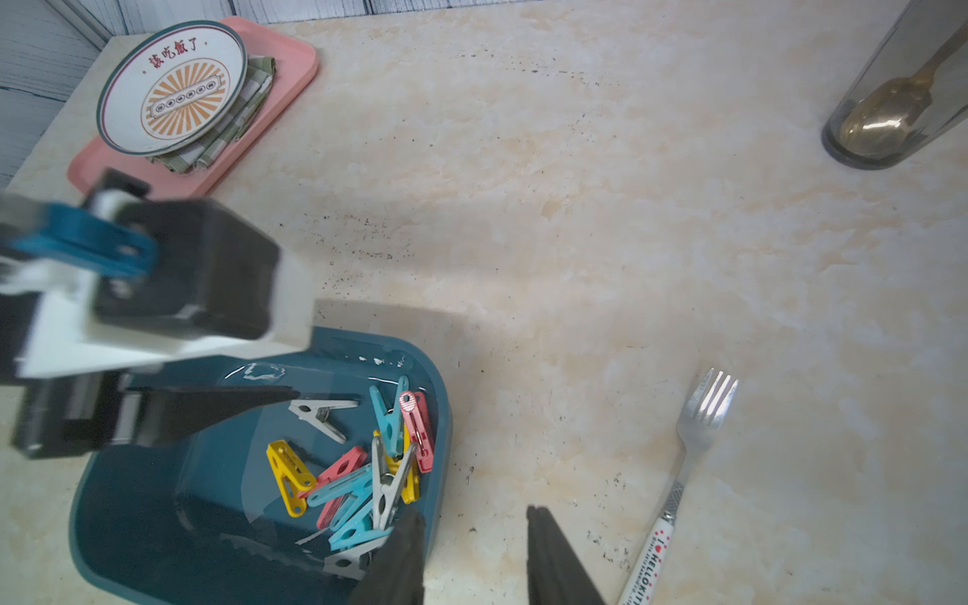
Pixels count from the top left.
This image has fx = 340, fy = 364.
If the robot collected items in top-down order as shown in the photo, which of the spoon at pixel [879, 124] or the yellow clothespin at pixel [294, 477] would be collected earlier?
the spoon
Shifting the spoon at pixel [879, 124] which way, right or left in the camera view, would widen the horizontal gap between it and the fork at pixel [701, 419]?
right
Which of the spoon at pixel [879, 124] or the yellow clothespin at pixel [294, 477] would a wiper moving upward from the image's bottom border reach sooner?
the yellow clothespin
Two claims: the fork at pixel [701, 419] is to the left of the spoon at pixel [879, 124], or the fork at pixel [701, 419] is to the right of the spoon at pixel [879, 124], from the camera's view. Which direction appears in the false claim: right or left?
right
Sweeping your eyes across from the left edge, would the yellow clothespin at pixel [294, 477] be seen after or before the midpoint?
before
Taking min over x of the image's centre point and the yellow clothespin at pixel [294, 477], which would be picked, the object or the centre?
the object
